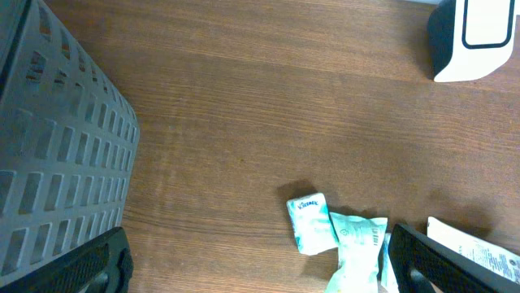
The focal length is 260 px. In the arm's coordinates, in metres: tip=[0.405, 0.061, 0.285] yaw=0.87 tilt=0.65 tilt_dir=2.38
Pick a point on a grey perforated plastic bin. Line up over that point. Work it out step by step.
Grey perforated plastic bin: at (69, 130)
Where the gripper would land: (251, 209)
Error right in the image ≈ -0.152 m
Error up in the image ≈ 0.068 m
Image right, in the arm's axes = (cos(yaw), sin(yaw)) = (cos(0.87), sin(0.87)) = (0.645, 0.764)
Image up, in the arm's axes = (-sin(yaw), cos(yaw)) = (-0.764, 0.645)
Move = error right * image right + error up * image up = -0.152 * (0.645, 0.764) + 0.068 * (-0.764, 0.645) = (-0.150, -0.072) m
Goal = tip + move = (0.405, 0.061) + (-0.150, -0.072) = (0.255, -0.011) m
Distance to move = sqrt((-0.150)^2 + (-0.072)^2) = 0.166 m
Lined up to begin with (within 0.02 m)? 0.166 >= 0.02, so no
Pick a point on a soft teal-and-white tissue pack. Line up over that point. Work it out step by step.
Soft teal-and-white tissue pack: at (314, 236)
Where the gripper would land: (251, 209)
Error right in the image ≈ 0.085 m
Error up in the image ≈ -0.034 m
Image right, in the arm's axes = (cos(yaw), sin(yaw)) = (cos(0.87), sin(0.87)) = (0.645, 0.764)
Image up, in the arm's axes = (-sin(yaw), cos(yaw)) = (-0.764, 0.645)
Move = error right * image right + error up * image up = 0.085 * (0.645, 0.764) + (-0.034) * (-0.764, 0.645) = (0.081, 0.043) m
Goal = tip + move = (0.405, 0.061) + (0.081, 0.043) = (0.486, 0.104) m
Distance to move = sqrt(0.081^2 + 0.043^2) = 0.092 m
Lined up to begin with (within 0.02 m)? 0.092 >= 0.02, so no
